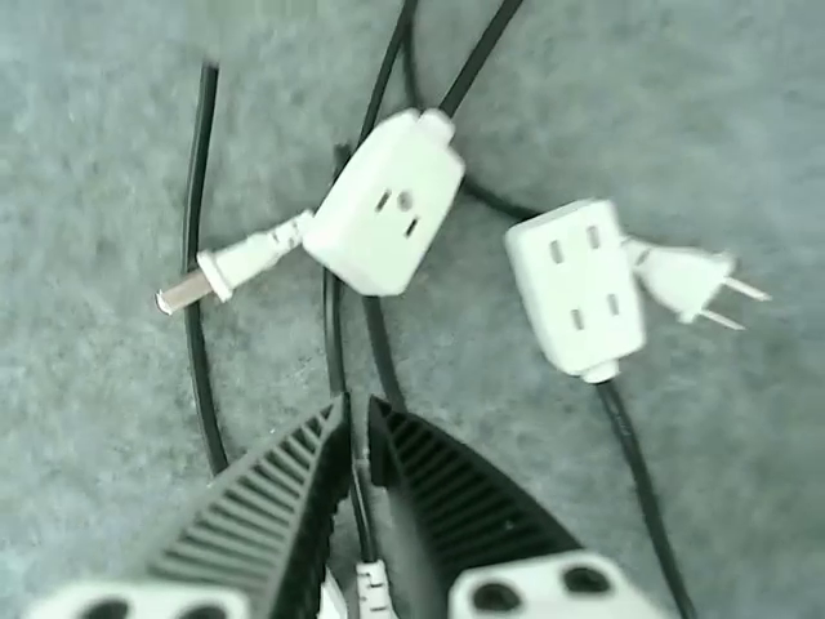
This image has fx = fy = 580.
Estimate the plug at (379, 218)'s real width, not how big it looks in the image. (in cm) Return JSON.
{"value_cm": 3.3}
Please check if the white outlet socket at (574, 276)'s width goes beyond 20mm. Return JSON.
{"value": true}
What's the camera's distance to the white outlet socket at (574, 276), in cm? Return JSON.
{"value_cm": 17.8}
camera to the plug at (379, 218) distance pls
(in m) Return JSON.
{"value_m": 0.171}
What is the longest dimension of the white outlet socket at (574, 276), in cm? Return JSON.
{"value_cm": 5.8}
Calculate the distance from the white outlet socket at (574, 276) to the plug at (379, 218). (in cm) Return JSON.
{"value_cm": 6.2}
